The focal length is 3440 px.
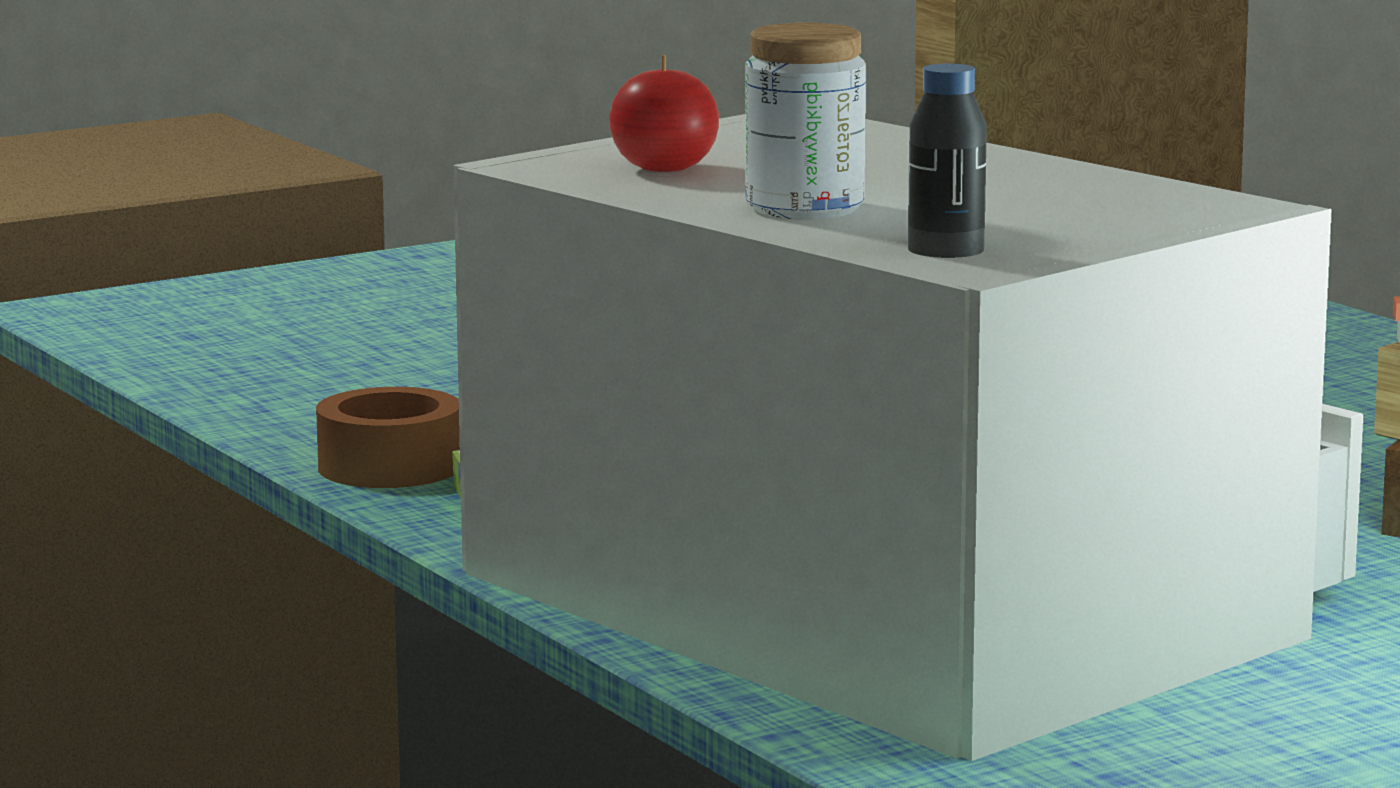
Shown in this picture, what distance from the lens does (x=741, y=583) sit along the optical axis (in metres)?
2.123

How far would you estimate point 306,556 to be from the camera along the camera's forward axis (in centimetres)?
378.2

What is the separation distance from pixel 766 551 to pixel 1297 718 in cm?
33.5

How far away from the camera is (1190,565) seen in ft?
6.908

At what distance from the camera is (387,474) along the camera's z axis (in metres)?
2.528

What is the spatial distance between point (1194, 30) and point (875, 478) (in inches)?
65.48

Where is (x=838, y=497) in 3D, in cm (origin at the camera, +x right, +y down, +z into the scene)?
(8.2, 6.2, 204.2)

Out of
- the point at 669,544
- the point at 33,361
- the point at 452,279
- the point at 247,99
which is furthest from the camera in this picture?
the point at 247,99

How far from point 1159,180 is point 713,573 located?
389mm

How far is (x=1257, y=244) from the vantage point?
6.849 feet

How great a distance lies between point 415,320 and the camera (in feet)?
9.896

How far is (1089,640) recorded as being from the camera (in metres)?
2.054

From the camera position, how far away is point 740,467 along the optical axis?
2.104 meters

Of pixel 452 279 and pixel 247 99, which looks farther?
pixel 247 99

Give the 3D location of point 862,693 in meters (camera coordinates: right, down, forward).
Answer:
(0.097, 0.179, 2.058)

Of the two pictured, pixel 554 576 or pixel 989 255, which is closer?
pixel 989 255

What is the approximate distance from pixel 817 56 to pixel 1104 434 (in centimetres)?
28.8

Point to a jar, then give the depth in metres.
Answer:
[805, 121], 2.087 metres
